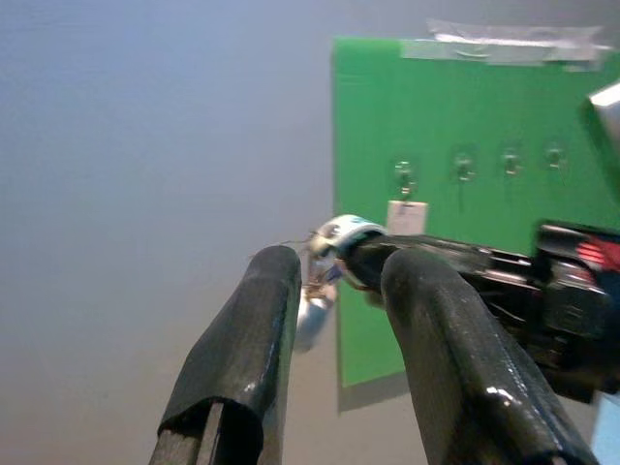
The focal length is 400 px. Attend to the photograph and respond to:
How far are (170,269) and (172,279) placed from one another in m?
0.011

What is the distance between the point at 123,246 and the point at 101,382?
0.157m

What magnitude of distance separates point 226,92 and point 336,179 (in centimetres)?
15.5

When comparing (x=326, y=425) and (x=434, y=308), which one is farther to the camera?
(x=326, y=425)

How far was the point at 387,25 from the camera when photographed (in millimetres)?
445

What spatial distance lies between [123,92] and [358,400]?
1.585 ft

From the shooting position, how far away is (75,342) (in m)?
0.412

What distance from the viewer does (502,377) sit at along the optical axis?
59 mm

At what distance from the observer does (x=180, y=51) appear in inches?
15.02

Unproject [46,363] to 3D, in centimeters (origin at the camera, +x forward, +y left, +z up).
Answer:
(40.7, 27.7, -13.7)

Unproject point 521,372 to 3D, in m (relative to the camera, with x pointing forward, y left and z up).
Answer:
(0.061, -0.032, -0.022)

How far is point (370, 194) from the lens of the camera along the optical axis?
1.586ft

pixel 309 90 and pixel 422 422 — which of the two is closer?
pixel 422 422

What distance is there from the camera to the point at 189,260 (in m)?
0.433

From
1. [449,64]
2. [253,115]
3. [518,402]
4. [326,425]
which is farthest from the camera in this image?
[326,425]

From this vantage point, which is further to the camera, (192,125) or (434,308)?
(192,125)

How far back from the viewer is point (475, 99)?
1.664 ft

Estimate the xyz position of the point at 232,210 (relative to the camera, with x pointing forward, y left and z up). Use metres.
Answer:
(0.436, 0.089, 0.024)

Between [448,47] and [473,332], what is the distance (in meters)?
0.496

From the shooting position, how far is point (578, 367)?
0.118 m

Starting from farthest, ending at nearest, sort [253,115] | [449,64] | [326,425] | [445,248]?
[326,425], [449,64], [253,115], [445,248]

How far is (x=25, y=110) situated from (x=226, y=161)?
18.1 cm

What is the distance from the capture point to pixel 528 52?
20.50 inches
